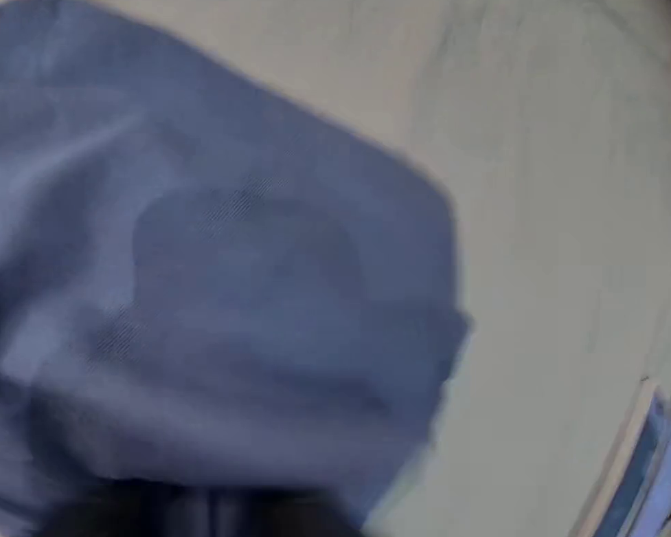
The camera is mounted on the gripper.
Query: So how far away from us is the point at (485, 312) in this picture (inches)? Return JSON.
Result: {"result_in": 6.1}
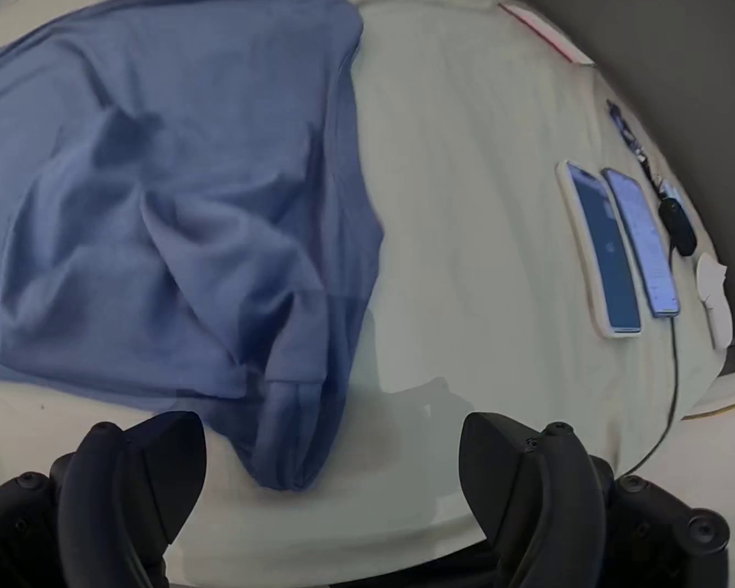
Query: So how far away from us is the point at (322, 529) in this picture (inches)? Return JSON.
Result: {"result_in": 4.4}
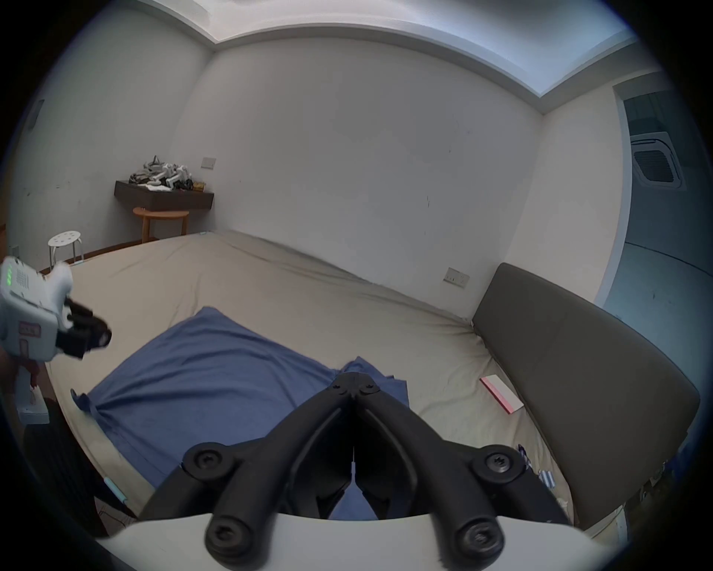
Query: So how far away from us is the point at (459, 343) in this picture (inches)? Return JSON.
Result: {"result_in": 39.8}
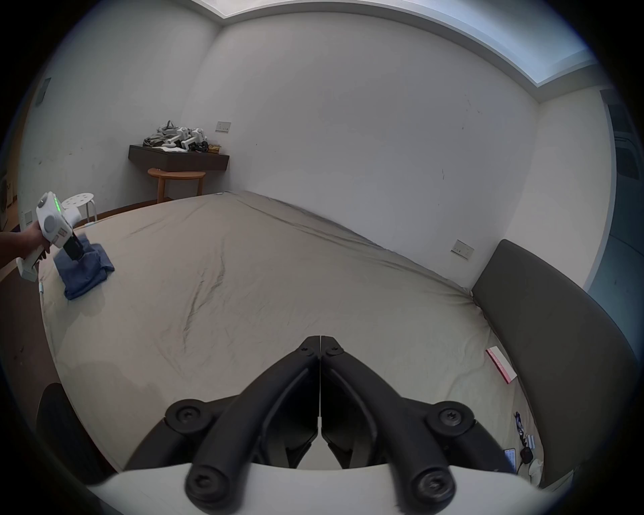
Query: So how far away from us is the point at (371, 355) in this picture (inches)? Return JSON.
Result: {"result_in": 17.6}
